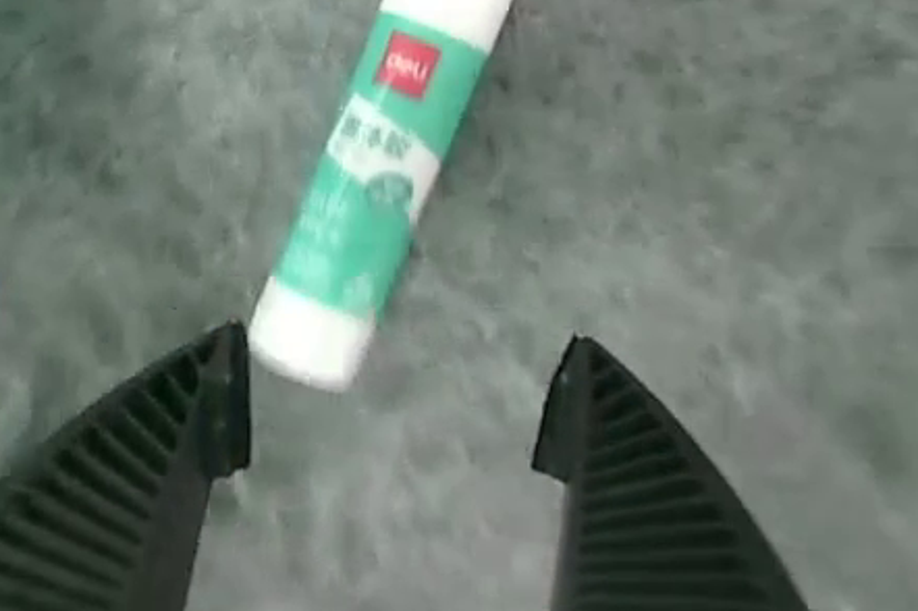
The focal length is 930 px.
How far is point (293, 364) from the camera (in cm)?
16.1
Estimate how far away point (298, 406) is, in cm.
18.1
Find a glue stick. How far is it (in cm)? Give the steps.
Pixel: (397, 138)
Edge pixels: (339, 116), (442, 159)
Apparent size = √((442 - 339)² + (159 - 116)²) = 112 px
Real size ≈ 2.0 cm
Depth = focal length · real size / apparent size = 930 · 2.0 / 112 = 16.6 cm
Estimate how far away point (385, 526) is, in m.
0.180
